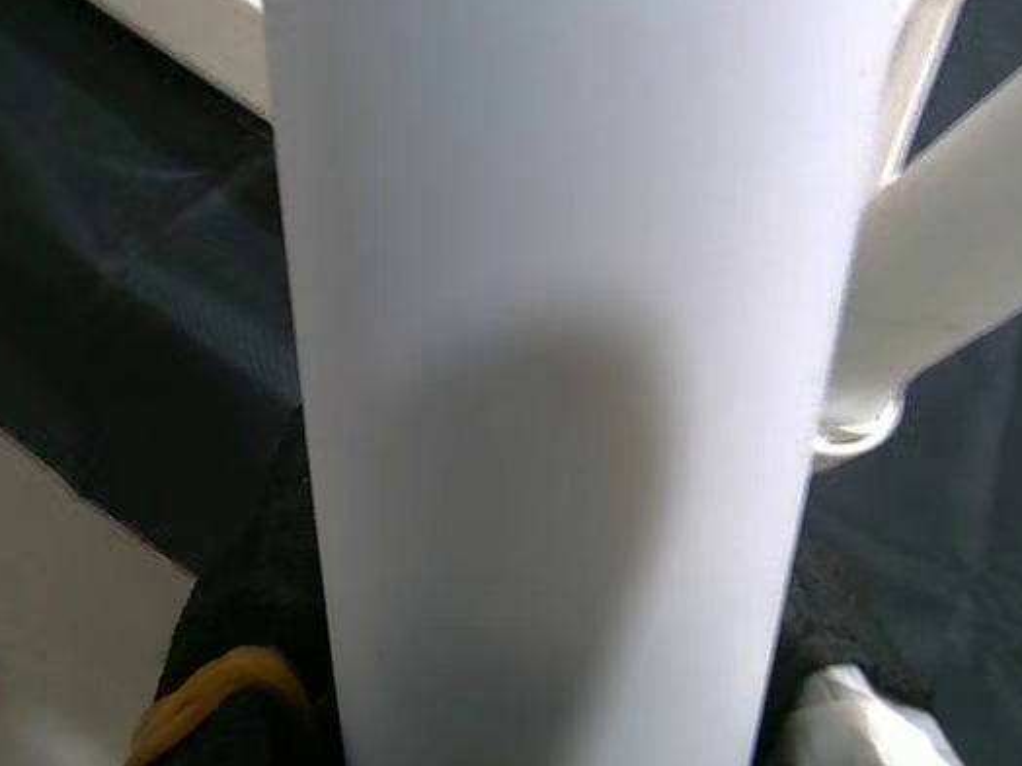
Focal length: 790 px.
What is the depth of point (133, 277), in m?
0.185
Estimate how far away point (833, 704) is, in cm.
6.2
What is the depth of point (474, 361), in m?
0.051
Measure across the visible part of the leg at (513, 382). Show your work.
Real size: about 3.9 cm
Endpoints: (301, 382), (824, 382)
Size in pixels = 824 - 301 = 523 px
